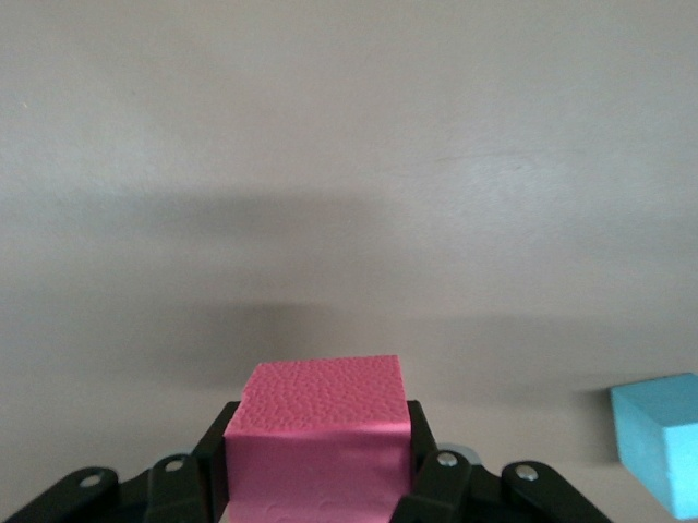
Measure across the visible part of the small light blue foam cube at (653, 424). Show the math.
Actual span: about 7.6 cm
Opposite edges: (653, 379), (653, 496)
Apparent span = 496 - 379 = 117 px
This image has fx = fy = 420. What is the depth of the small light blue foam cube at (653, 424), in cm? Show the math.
Depth = focal length * actual span / apparent span = 420 * 7.6 / 117 = 27.3 cm
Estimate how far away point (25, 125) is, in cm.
29.5
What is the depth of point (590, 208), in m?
0.286
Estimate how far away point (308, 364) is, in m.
0.180
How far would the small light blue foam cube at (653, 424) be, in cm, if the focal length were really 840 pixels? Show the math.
Depth = focal length * actual span / apparent span = 840 * 7.6 / 117 = 54.6 cm
